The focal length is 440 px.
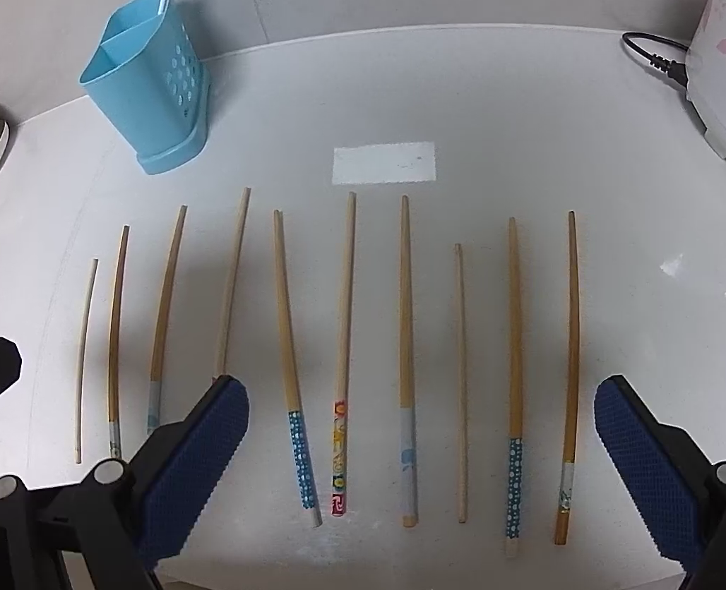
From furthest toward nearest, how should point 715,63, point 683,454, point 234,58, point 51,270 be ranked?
point 234,58 → point 51,270 → point 715,63 → point 683,454

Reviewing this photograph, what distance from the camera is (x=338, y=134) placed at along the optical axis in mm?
379

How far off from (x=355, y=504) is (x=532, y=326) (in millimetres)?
167

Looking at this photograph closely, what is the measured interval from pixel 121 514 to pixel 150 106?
37.2cm

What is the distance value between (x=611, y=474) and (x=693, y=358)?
10.5cm

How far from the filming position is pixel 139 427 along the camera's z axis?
303 millimetres

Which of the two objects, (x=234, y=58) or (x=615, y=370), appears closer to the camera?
(x=615, y=370)

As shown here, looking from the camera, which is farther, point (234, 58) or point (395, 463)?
point (234, 58)

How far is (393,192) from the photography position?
0.34 m

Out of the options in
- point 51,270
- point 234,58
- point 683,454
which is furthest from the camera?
point 234,58

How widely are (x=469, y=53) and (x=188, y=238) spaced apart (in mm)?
337

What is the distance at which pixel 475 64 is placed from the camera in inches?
15.33

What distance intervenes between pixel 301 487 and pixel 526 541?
14.7cm

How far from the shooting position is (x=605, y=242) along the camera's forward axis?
0.955 ft

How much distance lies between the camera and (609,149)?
1.057ft

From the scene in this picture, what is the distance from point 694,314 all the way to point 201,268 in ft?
1.29

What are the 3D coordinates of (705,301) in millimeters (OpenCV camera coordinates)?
(258, 10, 256)

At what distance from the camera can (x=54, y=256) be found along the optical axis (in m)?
0.40

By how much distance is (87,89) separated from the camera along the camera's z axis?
0.29m

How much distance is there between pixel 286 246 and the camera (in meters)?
0.34

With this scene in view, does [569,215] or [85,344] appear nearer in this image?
[569,215]

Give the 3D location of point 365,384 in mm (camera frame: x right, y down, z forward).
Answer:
(1, 60, 286)

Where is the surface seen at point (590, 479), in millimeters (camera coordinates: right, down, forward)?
(139, 122, 232)
